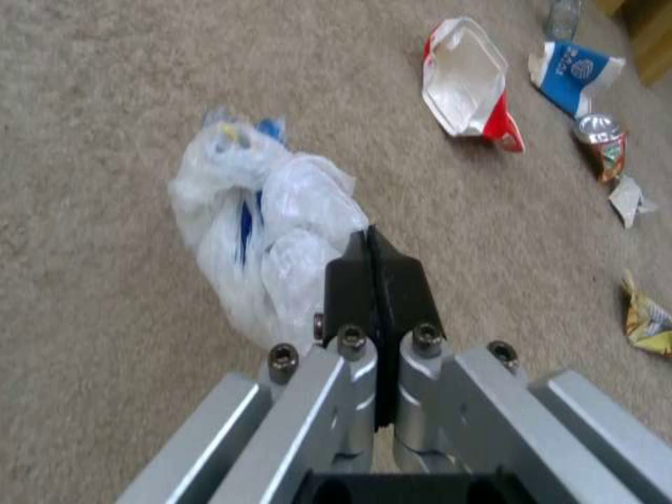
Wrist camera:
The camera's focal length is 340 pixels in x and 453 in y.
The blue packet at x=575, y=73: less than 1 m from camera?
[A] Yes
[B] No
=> [A] Yes
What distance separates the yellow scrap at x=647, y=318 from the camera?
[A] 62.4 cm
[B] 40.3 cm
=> [B] 40.3 cm
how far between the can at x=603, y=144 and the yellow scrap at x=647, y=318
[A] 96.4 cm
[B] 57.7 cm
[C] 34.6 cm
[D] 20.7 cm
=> [D] 20.7 cm
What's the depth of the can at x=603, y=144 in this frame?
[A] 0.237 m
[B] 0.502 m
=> [B] 0.502 m
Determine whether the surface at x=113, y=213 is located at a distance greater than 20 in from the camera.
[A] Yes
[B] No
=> [B] No
